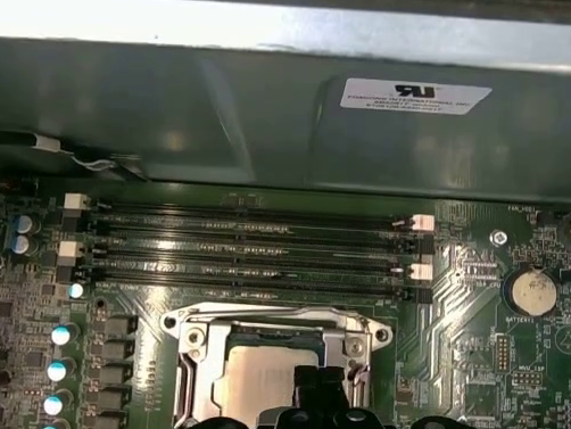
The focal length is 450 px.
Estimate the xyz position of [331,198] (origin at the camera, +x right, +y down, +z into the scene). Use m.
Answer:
(0.021, -0.007, 0.206)

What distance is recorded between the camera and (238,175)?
0.636 ft

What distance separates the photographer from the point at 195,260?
0.662 ft

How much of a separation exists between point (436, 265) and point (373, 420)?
10.6 cm

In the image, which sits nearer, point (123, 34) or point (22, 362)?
point (123, 34)

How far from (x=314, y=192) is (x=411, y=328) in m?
0.074

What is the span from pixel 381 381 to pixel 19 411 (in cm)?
15.8

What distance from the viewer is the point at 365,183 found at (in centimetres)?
19.6

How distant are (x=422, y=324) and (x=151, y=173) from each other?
13.9 centimetres

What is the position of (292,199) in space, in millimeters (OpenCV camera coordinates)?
(3, -7, 206)

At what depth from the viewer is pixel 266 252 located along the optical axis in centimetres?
20.3

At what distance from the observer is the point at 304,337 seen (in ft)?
0.641

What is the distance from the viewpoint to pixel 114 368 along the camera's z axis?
19.3cm

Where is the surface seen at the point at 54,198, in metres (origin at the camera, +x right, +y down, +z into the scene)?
(-0.106, -0.007, 0.207)

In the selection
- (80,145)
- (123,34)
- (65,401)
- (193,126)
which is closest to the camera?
(123,34)

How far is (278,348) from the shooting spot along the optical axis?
7.55 inches

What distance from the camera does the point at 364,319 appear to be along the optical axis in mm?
198

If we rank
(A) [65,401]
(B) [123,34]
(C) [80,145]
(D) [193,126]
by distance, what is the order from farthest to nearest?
(A) [65,401] > (C) [80,145] > (D) [193,126] > (B) [123,34]

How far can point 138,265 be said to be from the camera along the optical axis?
20.2cm

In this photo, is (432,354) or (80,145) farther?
(432,354)

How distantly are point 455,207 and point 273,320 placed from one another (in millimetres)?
98

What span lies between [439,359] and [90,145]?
0.171m
